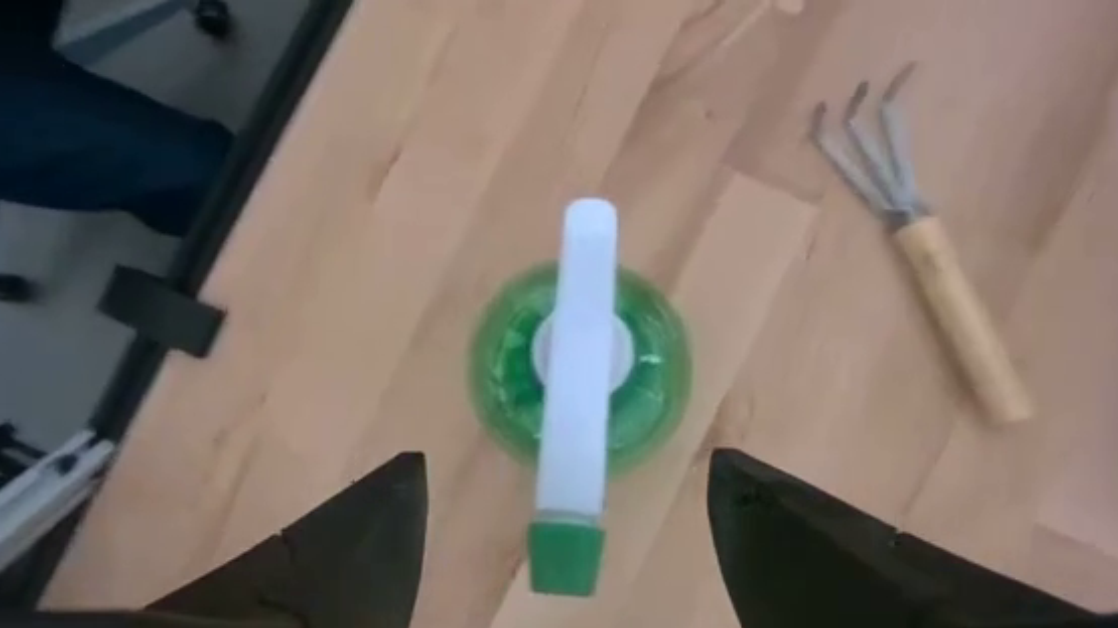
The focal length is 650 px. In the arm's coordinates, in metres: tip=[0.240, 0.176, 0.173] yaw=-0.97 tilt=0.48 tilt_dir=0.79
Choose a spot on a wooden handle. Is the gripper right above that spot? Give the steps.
Wooden handle: pixel (961, 315)
Going straight down, the gripper lands at: (573, 470)
Error right in the image ≈ 0.160 m
Error up in the image ≈ 0.057 m
Image right, in the arm's axes = (cos(yaw), sin(yaw)) = (cos(-0.97), sin(-0.97)) = (0.565, -0.825)
Image up, in the arm's axes = (-sin(yaw), cos(yaw)) = (0.825, 0.565)
Move = error right · image right + error up · image up = 0.160 · (0.565, -0.825) + 0.057 · (0.825, 0.565) = (0.137, -0.100) m
Target = tip + move = (0.240, 0.176) + (0.137, -0.100) = (0.377, 0.076) m
Length of the move = √(0.137² + (-0.100)²) = 0.170 m
Lined up (within 0.02 m)? 0.170 ≥ 0.02, so no
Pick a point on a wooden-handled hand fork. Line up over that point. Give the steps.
Wooden-handled hand fork: pixel (881, 174)
Going straight down, the gripper lands at: (573, 470)
Error right in the image ≈ 0.139 m
Error up in the image ≈ 0.124 m
Image right, in the arm's axes = (cos(yaw), sin(yaw)) = (cos(-0.97), sin(-0.97)) = (0.565, -0.825)
Image up, in the arm's axes = (-sin(yaw), cos(yaw)) = (0.825, 0.565)
Move = error right · image right + error up · image up = 0.139 · (0.565, -0.825) + 0.124 · (0.825, 0.565) = (0.181, -0.045) m
Target = tip + move = (0.240, 0.176) + (0.181, -0.045) = (0.421, 0.131) m
Length of the move = √(0.181² + (-0.045)²) = 0.187 m
Lined up already (within 0.02 m)? 0.187 ≥ 0.02, so no
